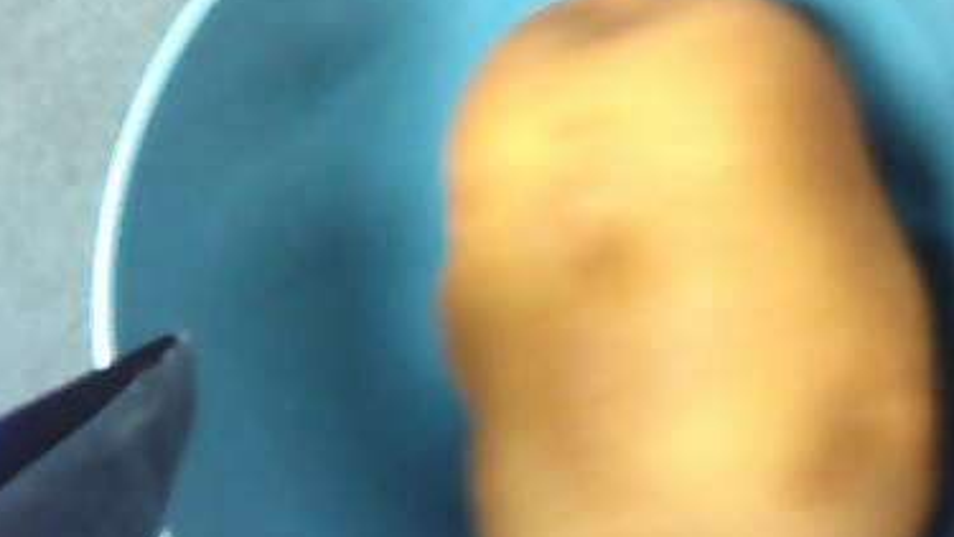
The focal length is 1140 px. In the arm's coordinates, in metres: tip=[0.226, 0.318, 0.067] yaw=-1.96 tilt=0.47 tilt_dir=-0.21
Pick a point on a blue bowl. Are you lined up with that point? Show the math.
Blue bowl: pixel (270, 222)
Where the gripper would land: (609, 362)
Gap right in the image ≈ -0.052 m
Gap up in the image ≈ 0.016 m
Image right, in the arm's axes = (cos(yaw), sin(yaw)) = (cos(-1.96), sin(-1.96)) = (-0.379, -0.925)
Image up, in the arm's axes = (-sin(yaw), cos(yaw)) = (0.925, -0.379)
Move = gap right · image right + gap up · image up = -0.052 · (-0.379, -0.925) + 0.016 · (0.925, -0.379) = (0.035, 0.042) m
Goal = tip + move = (0.226, 0.318) + (0.035, 0.042) = (0.261, 0.360) m
Distance to move = √(0.035² + 0.042²) = 0.055 m
Lined up (within 0.02 m)? 0.055 ≥ 0.02, so no
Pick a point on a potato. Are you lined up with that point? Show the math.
Potato: pixel (688, 321)
Where the gripper would land: (609, 362)
Gap right in the image ≈ 0.009 m
Gap up in the image ≈ 0.005 m
Image right, in the arm's axes = (cos(yaw), sin(yaw)) = (cos(-1.96), sin(-1.96)) = (-0.379, -0.925)
Image up, in the arm's axes = (-sin(yaw), cos(yaw)) = (0.925, -0.379)
Move = gap right · image right + gap up · image up = 0.009 · (-0.379, -0.925) + 0.005 · (0.925, -0.379) = (0.001, -0.010) m
Goal = tip + move = (0.226, 0.318) + (0.001, -0.010) = (0.227, 0.308) m
Distance to move = √(0.001² + (-0.010)²) = 0.010 m
Lined up (within 0.02 m)? 0.010 < 0.02, so yes
